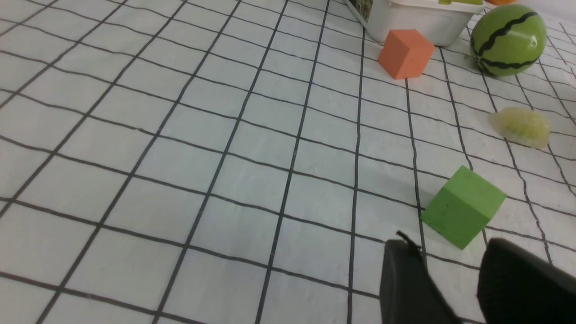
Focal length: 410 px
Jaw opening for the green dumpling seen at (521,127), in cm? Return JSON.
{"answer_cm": 3.4}

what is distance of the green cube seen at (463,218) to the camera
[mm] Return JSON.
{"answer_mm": 262}

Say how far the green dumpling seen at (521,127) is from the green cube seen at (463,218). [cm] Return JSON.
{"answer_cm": 17.4}

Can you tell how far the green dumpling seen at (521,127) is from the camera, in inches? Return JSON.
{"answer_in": 15.0}

